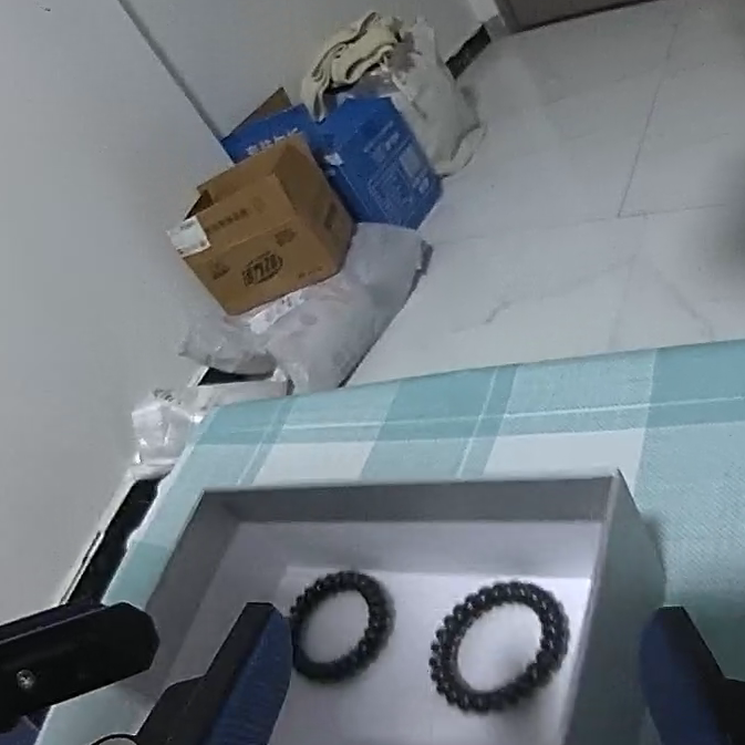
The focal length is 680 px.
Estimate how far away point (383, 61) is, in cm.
128.8
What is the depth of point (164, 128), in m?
1.153
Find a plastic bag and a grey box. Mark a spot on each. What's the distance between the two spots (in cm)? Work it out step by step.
Plastic bag: at (312, 333), depth ≈ 110.6 cm
Grey box: at (306, 538), depth ≈ 28.0 cm
Offset across the image ≈ 28.9 cm
Depth offset = 110.6 - 28.0 = 82.6 cm
Distance = √(offset across the image² + depth offset²) = √(28.9² + 82.6²) = 87.5 cm
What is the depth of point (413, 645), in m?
0.252
